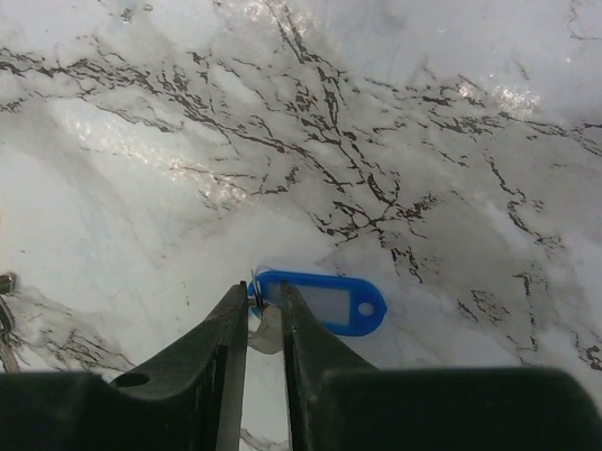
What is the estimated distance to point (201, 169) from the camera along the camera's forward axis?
151 mm

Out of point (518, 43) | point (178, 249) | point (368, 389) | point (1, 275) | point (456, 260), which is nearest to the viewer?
point (368, 389)

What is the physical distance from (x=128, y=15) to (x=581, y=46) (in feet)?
0.435

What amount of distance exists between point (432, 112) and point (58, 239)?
14.7 cm

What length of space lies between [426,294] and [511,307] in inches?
1.05

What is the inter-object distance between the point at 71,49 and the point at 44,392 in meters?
0.149

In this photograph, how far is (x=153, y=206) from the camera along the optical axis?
15.9 centimetres

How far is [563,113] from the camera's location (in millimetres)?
124

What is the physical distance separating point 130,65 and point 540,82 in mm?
125

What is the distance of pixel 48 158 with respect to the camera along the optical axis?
16.3cm

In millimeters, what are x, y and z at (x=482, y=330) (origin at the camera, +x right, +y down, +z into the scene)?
(60, 35, 147)

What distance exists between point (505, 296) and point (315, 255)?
0.063 m

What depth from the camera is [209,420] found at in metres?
0.069

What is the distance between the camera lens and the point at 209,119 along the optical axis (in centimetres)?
14.5

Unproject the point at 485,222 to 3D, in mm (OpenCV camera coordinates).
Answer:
(56, -1, 137)

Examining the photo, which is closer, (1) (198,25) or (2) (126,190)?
(1) (198,25)

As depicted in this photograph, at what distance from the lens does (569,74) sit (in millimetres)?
121

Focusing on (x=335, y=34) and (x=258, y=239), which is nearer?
(x=335, y=34)

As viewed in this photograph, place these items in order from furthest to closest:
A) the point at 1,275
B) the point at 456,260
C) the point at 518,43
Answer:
the point at 1,275 → the point at 456,260 → the point at 518,43

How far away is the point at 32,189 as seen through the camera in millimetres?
168

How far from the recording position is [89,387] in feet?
0.115

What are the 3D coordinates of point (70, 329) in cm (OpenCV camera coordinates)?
(-10.1, 4.5, 18.6)

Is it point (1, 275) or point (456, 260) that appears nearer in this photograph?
point (456, 260)
